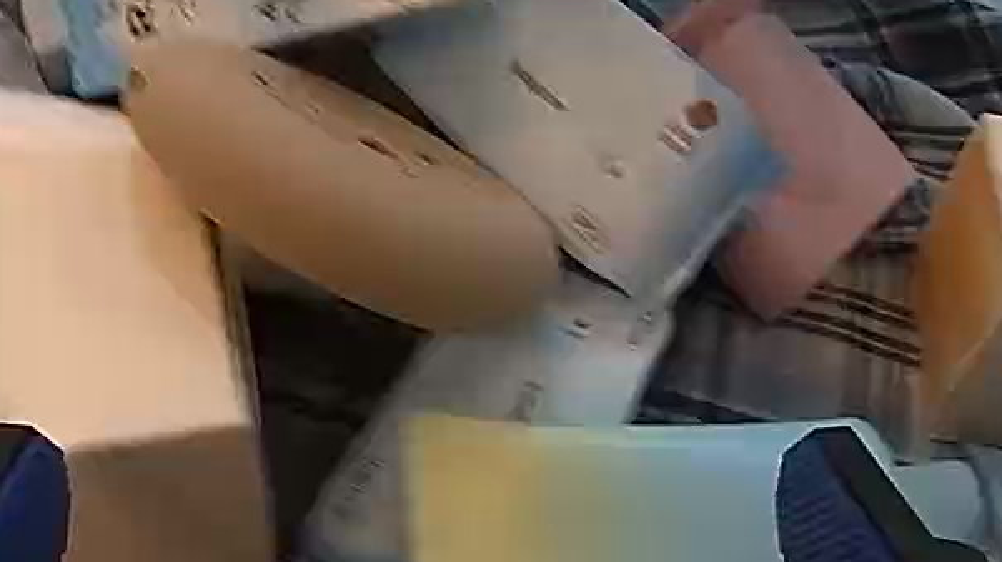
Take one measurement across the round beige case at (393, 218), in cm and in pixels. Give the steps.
Physical size: about 7.3 cm
Edges: (123, 109), (553, 283)
Size in the image = sqrt((553 - 123)^2 + (283 - 109)^2) = 464 px
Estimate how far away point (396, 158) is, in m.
0.16
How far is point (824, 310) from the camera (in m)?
0.22
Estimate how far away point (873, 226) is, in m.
0.22
